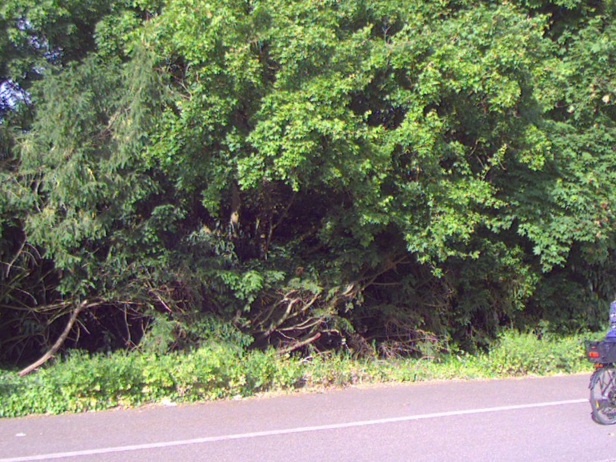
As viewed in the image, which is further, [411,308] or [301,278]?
[411,308]

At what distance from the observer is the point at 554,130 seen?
1358 cm

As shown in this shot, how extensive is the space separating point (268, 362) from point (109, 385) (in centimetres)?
276

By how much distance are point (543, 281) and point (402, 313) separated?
11.1ft

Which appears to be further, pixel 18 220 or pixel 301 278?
pixel 301 278

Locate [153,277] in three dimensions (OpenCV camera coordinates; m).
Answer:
(-2.62, 0.75, 11.38)

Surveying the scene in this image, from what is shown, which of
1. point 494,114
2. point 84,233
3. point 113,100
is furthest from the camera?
point 494,114

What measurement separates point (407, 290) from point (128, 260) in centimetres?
586

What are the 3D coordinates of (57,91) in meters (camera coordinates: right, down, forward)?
(-2.92, -1.57, 7.82)

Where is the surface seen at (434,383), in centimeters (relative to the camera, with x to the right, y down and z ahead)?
(183, 217, 1026)

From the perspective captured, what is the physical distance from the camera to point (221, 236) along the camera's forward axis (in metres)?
13.9

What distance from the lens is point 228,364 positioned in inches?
366

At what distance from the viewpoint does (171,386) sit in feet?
29.0

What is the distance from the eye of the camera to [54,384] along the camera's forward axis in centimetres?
802

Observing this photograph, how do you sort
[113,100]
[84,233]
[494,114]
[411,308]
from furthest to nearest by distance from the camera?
1. [411,308]
2. [494,114]
3. [84,233]
4. [113,100]

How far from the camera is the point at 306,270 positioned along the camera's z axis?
474 inches

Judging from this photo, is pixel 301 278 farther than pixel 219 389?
Yes

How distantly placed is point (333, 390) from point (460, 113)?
5.14 meters

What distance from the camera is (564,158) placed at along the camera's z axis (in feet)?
43.1

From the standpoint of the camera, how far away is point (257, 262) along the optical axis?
11.2 metres

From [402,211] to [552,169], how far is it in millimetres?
3267

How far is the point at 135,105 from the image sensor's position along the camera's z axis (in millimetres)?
8231

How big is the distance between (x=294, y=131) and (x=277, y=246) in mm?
5177
